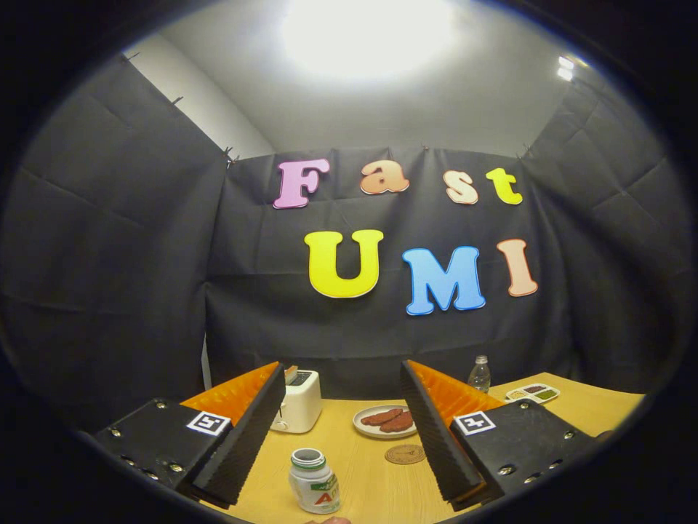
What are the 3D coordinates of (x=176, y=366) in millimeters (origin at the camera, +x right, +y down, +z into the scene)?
(-638, 438, 596)

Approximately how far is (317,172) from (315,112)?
1.14 metres

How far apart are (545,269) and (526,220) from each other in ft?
0.98

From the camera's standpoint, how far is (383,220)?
0.96m

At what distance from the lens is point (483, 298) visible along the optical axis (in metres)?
0.82

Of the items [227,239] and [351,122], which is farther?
[351,122]

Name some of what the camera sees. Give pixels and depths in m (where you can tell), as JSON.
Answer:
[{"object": "clear water bottle", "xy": [479, 374]}, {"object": "white toaster", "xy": [300, 400], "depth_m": 0.458}, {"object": "small white bottle", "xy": [314, 481]}, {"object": "round brown coaster", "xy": [405, 453]}, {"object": "desk", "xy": [377, 488]}]

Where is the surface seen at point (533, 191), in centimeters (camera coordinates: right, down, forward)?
(101.7, -45.4, 92.9)

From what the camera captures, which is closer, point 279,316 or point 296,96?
point 279,316

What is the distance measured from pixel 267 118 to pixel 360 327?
6.931 feet

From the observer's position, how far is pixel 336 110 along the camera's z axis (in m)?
1.60

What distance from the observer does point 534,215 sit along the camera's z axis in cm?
90.0

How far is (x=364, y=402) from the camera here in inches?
27.88

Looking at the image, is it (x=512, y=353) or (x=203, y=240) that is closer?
(x=512, y=353)

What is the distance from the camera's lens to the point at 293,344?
2.702 ft

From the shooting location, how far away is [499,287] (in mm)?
825

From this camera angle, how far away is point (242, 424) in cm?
6.8

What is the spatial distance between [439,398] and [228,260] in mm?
1005
